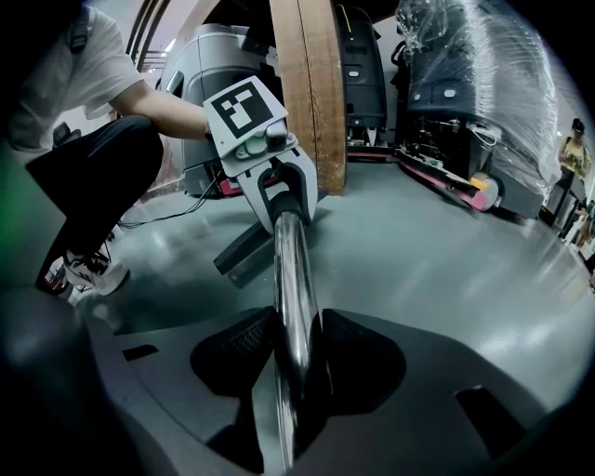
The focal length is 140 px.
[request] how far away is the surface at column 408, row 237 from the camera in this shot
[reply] 24.3 centimeters
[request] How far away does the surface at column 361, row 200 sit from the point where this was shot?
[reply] 37.7 centimeters
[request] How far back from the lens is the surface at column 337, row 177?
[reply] 37.0 centimeters
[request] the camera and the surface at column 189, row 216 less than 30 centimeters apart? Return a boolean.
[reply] false
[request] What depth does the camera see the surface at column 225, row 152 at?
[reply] 12.7 centimeters
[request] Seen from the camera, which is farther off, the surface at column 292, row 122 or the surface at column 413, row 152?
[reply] the surface at column 413, row 152
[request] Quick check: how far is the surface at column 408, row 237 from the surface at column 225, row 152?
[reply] 33.6 centimeters
